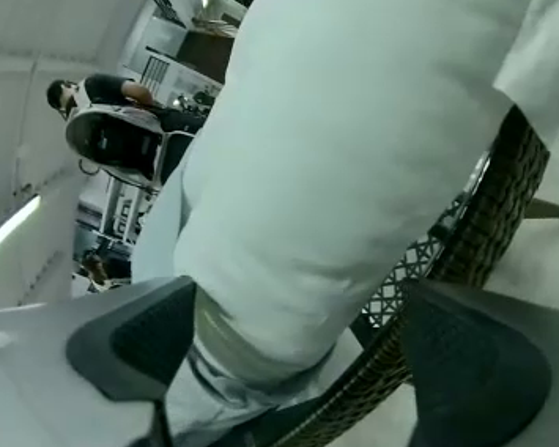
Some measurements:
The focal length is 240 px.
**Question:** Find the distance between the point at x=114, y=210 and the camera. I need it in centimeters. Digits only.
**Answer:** 376.5

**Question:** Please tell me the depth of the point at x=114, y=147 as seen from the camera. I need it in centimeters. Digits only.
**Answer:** 94.6

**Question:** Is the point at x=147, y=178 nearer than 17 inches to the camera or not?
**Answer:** No

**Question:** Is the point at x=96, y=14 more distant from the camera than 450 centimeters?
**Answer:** No

